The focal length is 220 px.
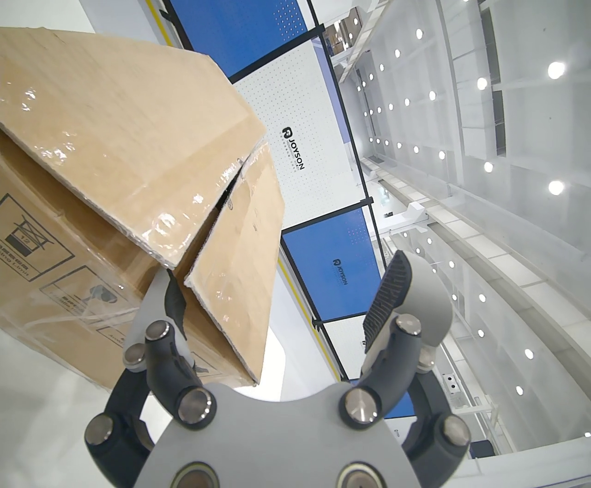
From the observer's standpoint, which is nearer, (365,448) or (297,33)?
(365,448)

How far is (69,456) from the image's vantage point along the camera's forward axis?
0.166m

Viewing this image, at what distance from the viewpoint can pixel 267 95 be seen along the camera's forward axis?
1.981m

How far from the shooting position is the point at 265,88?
195.3 cm

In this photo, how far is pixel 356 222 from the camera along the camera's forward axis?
2438mm

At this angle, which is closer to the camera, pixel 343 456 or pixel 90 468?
pixel 343 456

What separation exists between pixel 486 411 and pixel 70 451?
22.552 feet

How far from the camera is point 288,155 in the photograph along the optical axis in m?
2.212

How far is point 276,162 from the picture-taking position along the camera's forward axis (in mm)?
2256

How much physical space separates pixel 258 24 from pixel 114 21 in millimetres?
1101

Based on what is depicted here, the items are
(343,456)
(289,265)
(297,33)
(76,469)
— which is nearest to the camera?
(343,456)

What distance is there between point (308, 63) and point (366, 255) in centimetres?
200.2

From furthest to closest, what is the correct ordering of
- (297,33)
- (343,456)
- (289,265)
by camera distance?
(289,265) → (297,33) → (343,456)

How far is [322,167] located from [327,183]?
0.169 metres

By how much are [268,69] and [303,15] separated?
1.597ft

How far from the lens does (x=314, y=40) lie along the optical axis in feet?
5.716

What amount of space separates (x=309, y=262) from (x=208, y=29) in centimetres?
249.1

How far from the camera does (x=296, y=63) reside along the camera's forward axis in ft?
6.002

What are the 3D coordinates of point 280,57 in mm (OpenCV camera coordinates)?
(-83, -1608, 1824)

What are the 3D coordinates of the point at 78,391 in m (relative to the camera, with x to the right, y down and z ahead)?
(-0.193, 0.132, 0.189)

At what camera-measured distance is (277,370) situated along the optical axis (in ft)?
1.725

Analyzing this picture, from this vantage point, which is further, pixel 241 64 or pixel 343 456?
pixel 241 64

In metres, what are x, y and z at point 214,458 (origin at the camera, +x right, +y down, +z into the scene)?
(-0.017, 0.047, 0.048)
